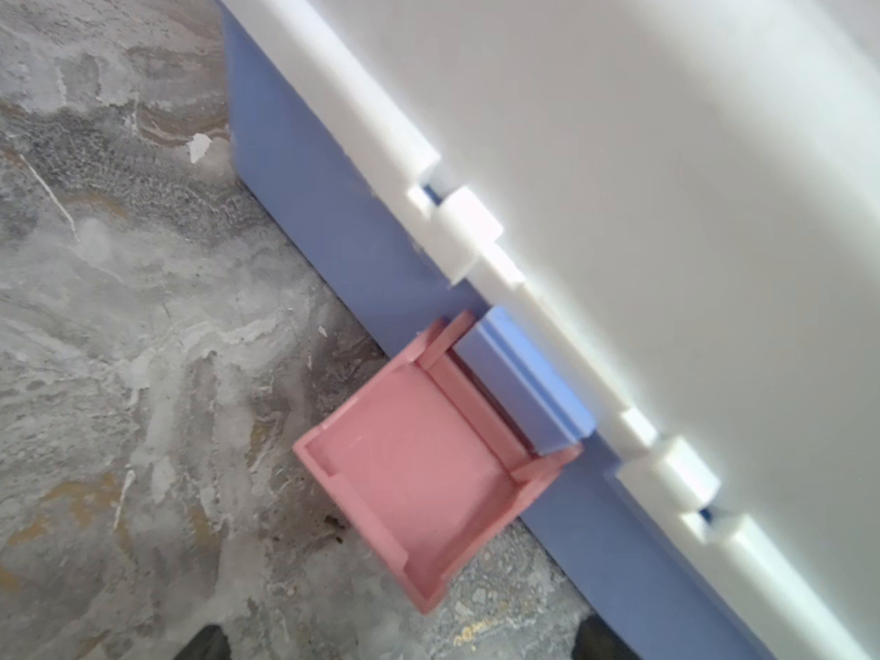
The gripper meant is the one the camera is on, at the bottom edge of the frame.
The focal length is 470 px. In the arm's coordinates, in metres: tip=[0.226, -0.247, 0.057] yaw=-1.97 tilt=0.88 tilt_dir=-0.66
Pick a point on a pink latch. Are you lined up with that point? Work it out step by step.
Pink latch: pixel (417, 457)
Spot straight below the gripper: (346, 628)
Offset right in the picture ≈ 0.007 m
Offset up in the picture ≈ 0.039 m
Picture right, in the arm's axes = (cos(yaw), sin(yaw)) = (cos(-1.97), sin(-1.97)) = (-0.389, -0.921)
Picture up, in the arm's axes = (-sin(yaw), cos(yaw)) = (0.921, -0.389)
Move = offset right × picture right + offset up × picture up = 0.007 × (-0.389, -0.921) + 0.039 × (0.921, -0.389) = (0.033, -0.022) m
Target = tip + move = (0.226, -0.247) + (0.033, -0.022) = (0.259, -0.269) m
Distance to move = √(0.033² + (-0.022)²) = 0.040 m
Lined up (within 0.02 m)? 0.040 ≥ 0.02, so no
